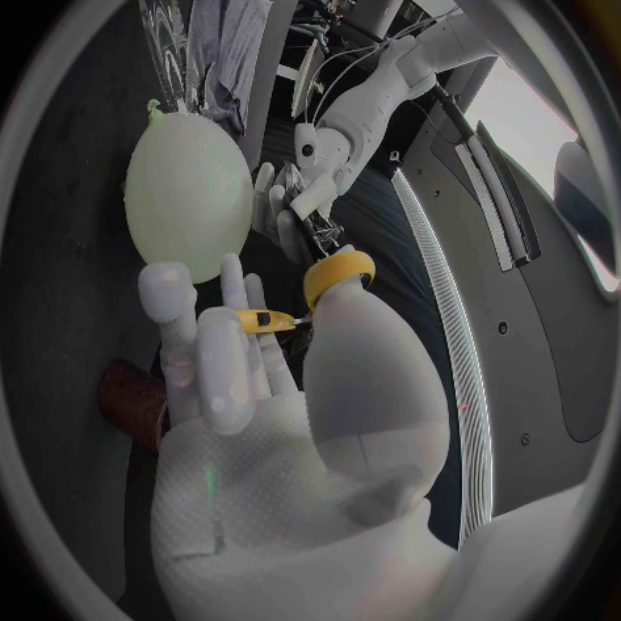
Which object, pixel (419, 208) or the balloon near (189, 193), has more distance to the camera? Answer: Of pixel (419, 208) and the balloon near (189, 193), the more distant from the viewpoint is pixel (419, 208).
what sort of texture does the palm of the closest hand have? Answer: small raised dots
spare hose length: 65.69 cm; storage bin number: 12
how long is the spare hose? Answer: the spare hose is 65.69 cm long.
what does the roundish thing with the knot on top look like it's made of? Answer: rubber or latex
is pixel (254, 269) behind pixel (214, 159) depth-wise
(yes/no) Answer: yes
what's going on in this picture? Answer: a white robot hand with a yellow ring-handled tool is in front of a pale green balloon, with another robot arm and hand behind it.
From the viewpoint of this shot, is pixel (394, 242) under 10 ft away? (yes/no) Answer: yes
